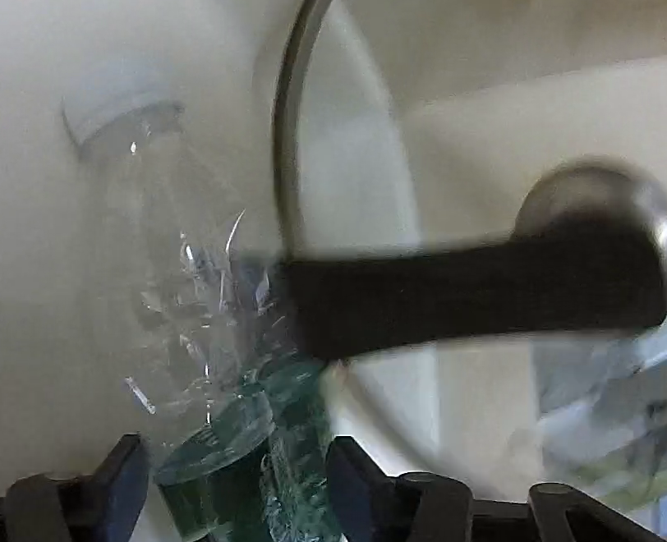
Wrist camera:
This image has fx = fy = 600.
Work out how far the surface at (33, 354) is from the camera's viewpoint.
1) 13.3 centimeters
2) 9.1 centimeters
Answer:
1
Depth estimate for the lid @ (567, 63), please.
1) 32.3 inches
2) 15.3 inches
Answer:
2
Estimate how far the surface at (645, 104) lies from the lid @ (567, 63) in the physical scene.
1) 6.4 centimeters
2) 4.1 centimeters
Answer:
1
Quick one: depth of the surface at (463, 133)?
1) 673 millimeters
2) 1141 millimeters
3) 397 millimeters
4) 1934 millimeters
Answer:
3
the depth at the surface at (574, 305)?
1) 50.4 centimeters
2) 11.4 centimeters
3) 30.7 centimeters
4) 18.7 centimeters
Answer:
4
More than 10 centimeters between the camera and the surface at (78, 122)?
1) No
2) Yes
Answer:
2
